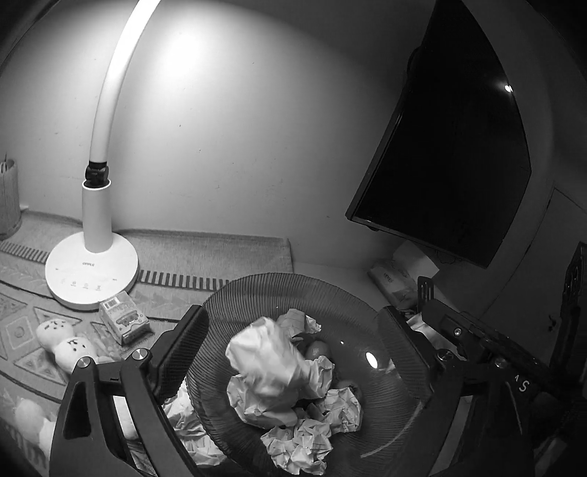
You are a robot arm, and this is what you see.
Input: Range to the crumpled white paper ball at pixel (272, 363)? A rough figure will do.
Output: 15 cm
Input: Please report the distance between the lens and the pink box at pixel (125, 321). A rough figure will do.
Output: 19 cm
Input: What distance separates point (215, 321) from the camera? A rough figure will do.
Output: 22 cm
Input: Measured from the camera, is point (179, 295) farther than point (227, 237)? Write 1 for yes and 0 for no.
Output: 0
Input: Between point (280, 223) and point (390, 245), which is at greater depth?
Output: point (390, 245)
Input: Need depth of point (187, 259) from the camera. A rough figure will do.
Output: 35 cm
